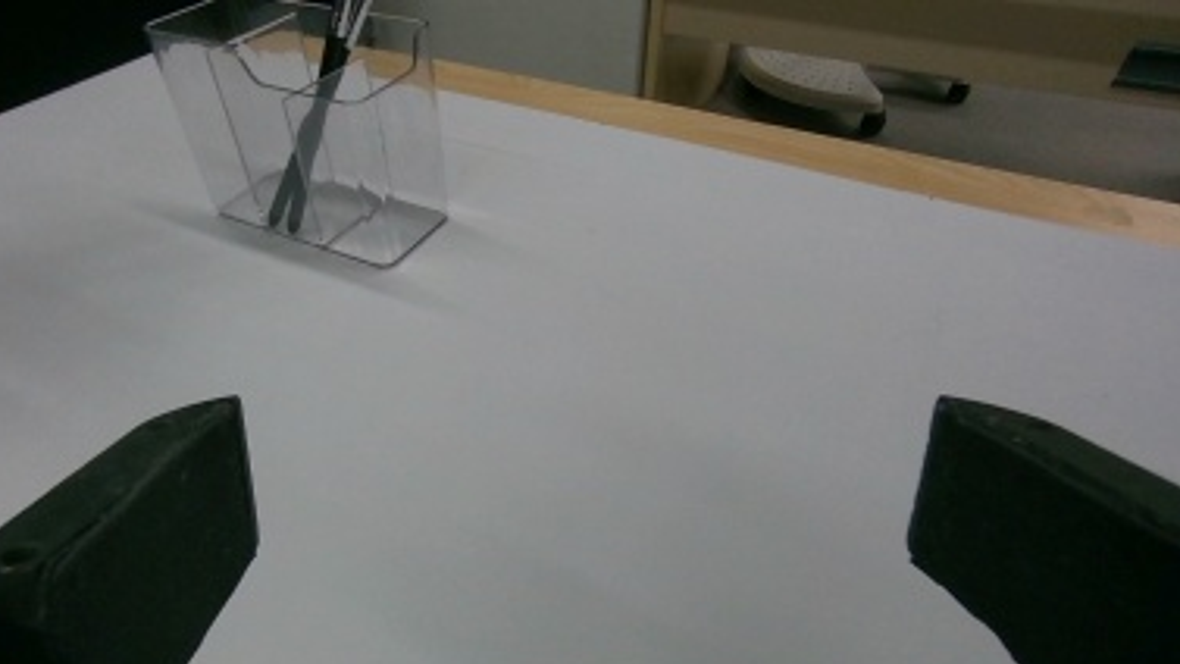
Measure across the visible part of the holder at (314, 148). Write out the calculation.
True size: about 13.3 cm
Edge pixels: (186, 133), (439, 133)
Apparent size = 439 - 186 = 253 px
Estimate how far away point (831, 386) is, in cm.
27.6
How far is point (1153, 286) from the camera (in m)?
0.315
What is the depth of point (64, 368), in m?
0.298
